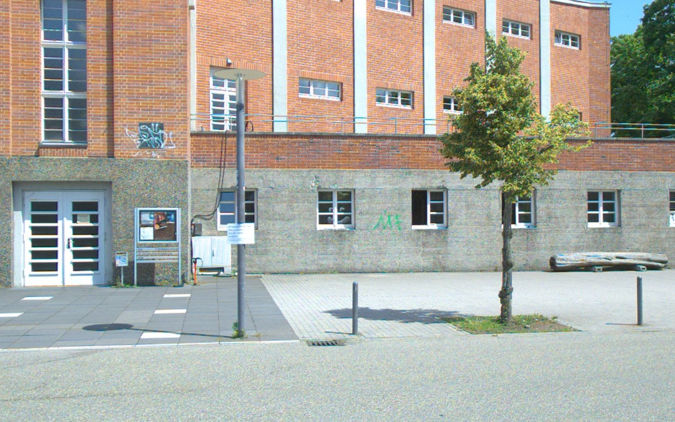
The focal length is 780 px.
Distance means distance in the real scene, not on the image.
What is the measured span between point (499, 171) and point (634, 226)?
46.2 feet

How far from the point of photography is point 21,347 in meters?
11.2

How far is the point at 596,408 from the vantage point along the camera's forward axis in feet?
21.8

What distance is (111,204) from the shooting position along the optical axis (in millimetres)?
20274

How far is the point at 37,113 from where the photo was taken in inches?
784

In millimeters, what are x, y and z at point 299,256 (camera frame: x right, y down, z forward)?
(-1135, 1306, 23629)

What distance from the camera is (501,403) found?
22.5ft

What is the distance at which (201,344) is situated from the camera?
11.3m

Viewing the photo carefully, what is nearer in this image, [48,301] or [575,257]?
[48,301]

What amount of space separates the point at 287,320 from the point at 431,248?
11.2 meters

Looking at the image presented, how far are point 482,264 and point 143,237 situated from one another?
10614 millimetres

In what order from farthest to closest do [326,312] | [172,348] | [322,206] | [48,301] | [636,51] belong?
1. [636,51]
2. [322,206]
3. [48,301]
4. [326,312]
5. [172,348]

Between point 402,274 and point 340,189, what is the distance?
3155 millimetres

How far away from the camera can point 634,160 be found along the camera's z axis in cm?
2542

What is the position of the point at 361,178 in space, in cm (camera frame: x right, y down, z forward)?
(72, -95, 2399)

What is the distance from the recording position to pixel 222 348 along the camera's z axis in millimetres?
10936

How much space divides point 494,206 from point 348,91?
6.72 metres

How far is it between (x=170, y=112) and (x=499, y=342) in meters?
12.0

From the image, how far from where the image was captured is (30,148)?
19.9 metres

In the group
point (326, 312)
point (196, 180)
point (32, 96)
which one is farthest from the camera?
point (196, 180)

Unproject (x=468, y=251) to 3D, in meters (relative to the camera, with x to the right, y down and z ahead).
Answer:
(4.11, 1.20, 24.44)

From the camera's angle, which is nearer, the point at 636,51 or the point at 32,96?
the point at 32,96

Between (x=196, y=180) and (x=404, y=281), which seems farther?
(x=196, y=180)
